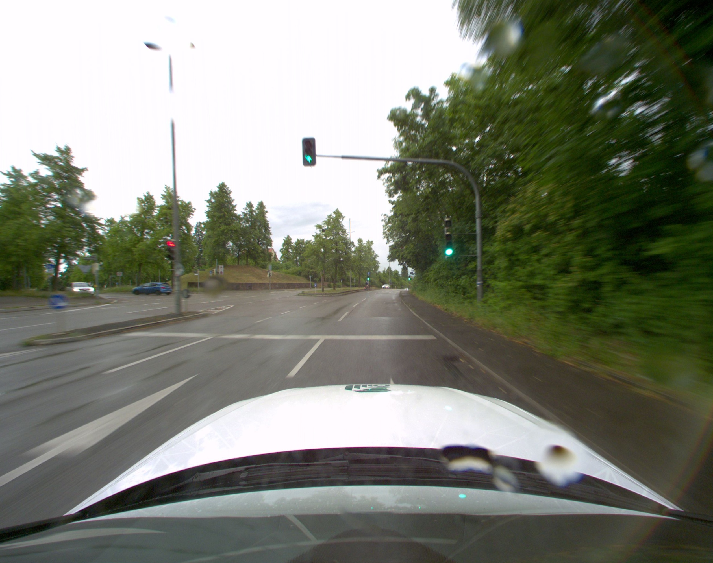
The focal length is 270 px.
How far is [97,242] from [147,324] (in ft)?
82.5

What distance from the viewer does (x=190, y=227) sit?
3847cm

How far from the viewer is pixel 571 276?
5.44 meters

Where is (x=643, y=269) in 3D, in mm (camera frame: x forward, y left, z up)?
(5357, -5768, 242)

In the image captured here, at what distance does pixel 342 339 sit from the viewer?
24.0 feet

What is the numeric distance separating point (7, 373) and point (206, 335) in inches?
144

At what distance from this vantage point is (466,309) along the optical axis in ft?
33.3

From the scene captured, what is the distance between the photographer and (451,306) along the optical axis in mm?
11736

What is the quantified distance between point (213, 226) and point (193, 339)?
165 feet

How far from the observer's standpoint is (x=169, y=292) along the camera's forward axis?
32531 mm

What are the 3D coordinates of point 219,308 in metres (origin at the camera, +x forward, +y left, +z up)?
(15.65, 7.67, -1.51)

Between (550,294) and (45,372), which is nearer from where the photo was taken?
(45,372)

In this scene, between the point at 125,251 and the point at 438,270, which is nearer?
the point at 438,270

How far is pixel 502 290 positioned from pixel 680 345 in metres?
4.63

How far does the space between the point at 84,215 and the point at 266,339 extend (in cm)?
3063

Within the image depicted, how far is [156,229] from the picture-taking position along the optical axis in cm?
4107

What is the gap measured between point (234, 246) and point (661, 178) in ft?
217

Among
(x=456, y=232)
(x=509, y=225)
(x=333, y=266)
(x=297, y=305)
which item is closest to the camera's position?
(x=509, y=225)

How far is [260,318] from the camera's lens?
11835 mm

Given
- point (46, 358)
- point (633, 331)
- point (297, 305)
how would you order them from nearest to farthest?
point (633, 331), point (46, 358), point (297, 305)

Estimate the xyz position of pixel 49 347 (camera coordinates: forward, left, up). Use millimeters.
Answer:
(6630, 7197, -1519)

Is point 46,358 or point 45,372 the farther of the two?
point 46,358

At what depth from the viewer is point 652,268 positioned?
16.1 feet
